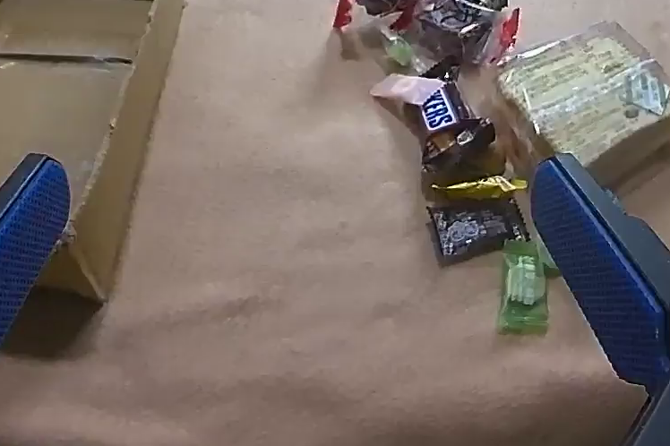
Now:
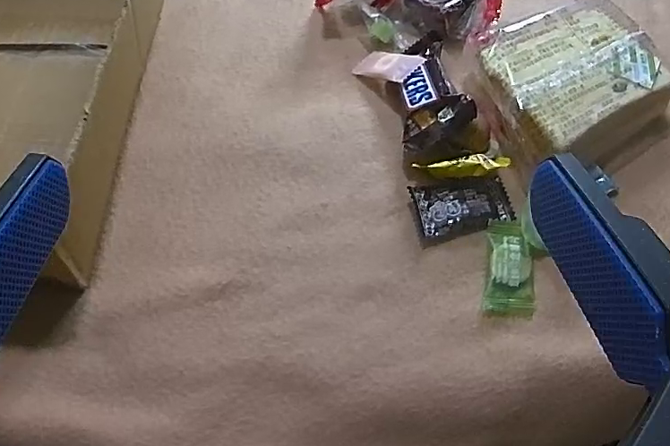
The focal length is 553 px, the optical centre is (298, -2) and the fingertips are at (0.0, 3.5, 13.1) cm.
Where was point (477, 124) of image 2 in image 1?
[495, 148]
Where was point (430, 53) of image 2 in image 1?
[449, 77]
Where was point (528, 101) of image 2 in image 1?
[544, 125]
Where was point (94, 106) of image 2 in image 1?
[119, 120]
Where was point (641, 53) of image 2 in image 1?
[652, 80]
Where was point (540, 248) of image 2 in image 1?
[553, 268]
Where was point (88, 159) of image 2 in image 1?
[110, 174]
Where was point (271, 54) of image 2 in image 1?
[289, 74]
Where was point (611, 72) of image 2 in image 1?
[623, 98]
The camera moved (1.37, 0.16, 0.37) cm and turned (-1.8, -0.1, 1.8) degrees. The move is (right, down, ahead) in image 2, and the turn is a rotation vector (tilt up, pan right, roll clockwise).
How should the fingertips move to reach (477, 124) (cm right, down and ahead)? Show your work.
In image 1: (495, 148)
Lens distortion: too large to triangulate
Depth ≈ 26.9 cm
Right of the camera ≈ 9.2 cm
Down from the camera ≈ 6.5 cm
From the fingertips = (right, down, depth) - fingertips = (9.2, 6.5, 26.9) - (0.0, 3.5, 13.1) = (9.2, 3.0, 13.8) cm
Between the fingers? no
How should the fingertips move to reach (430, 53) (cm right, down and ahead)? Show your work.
In image 1: (449, 77)
Lens distortion: small
With the camera's turn undone = (449, 77) rotated by (1.8, 0.1, -1.8) degrees = (452, 55)
Disparity in x = 452 - 430 = 22 px
Pixels from centre = 452 - 298 = 154 px
Depth = (focal length × move right - pixels from centre × move ahead) / disparity = (553 × 1.37 - 154 × 0.37) / 22 = (757.61 - 56.98) / 22 = 700.63 / 22 = 31.8 cm
Right of the camera ≈ 7.8 cm
Down from the camera ≈ 3.2 cm
From the fingertips = (right, down, depth) - fingertips = (7.8, 3.2, 31.8) - (0.0, 3.5, 13.1) = (7.8, -0.3, 18.7) cm
Between the fingers? no
